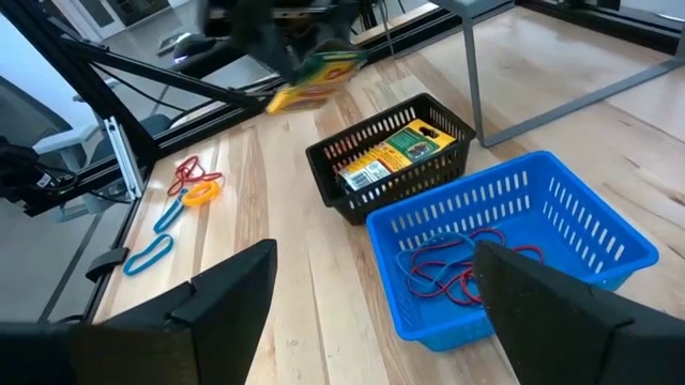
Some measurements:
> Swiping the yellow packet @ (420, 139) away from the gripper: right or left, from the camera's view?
right
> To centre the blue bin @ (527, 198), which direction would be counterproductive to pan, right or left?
left
